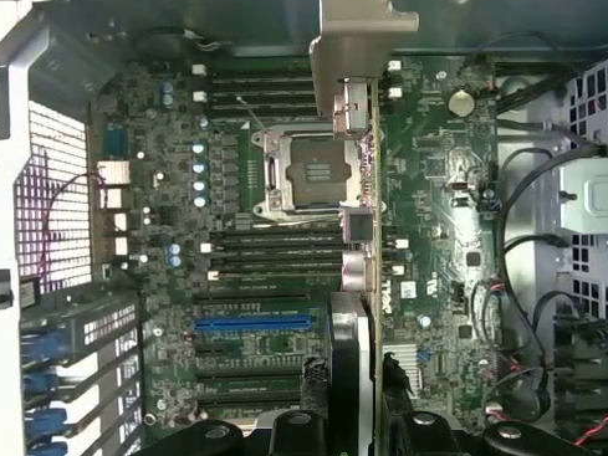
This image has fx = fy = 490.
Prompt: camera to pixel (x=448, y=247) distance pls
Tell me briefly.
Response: Somewhere near 384mm.

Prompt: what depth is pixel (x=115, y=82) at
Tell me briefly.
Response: Around 388mm.

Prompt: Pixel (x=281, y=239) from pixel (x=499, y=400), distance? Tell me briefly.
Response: Estimated: 218mm.

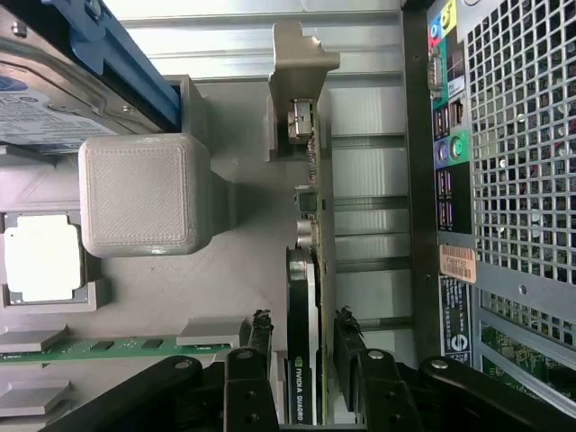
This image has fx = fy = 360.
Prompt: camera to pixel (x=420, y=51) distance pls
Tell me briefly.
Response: Somewhere near 209mm.

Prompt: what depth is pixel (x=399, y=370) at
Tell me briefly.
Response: Around 103mm.

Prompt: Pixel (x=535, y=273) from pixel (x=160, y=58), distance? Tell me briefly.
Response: Estimated: 233mm.

